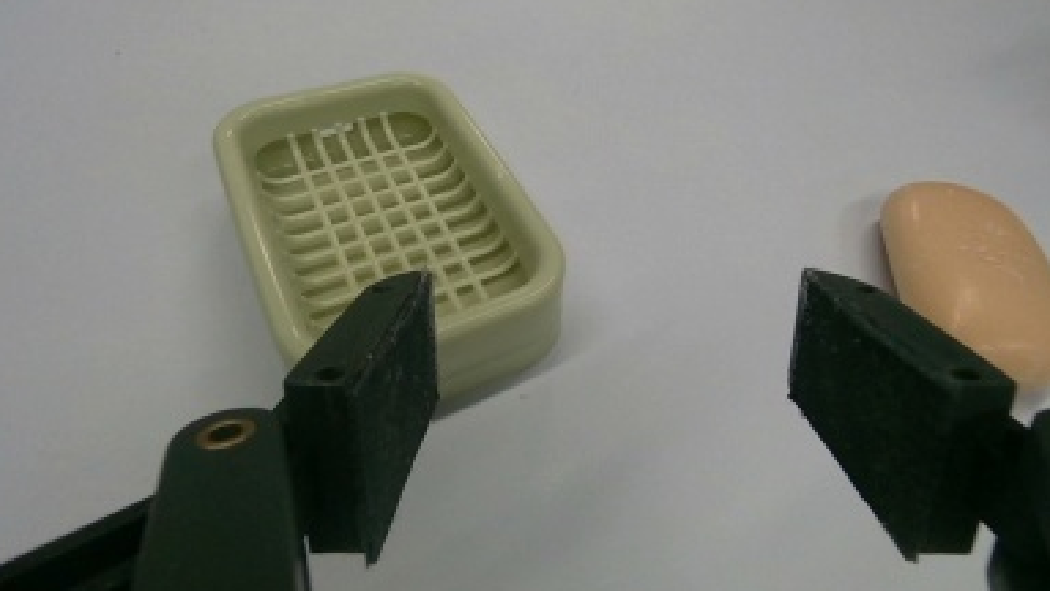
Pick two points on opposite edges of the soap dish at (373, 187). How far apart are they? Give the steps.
Real size ≈ 8.4 cm
Edges: (255, 283), (521, 189)
Apparent size = sqrt((521 - 255)^2 + (283 - 189)^2) = 282 px
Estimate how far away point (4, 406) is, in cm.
16.6
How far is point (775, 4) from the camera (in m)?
0.369
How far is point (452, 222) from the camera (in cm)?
20.7
